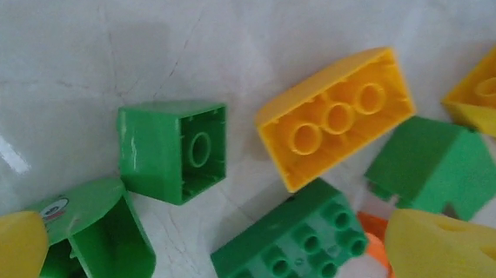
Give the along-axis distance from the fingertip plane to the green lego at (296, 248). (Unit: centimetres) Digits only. 3.3
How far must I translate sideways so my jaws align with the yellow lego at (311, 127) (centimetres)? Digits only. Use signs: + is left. -3.8
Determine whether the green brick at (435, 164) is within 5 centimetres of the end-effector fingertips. No.
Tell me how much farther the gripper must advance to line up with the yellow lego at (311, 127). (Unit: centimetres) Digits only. 4.8
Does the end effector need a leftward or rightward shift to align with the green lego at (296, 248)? right
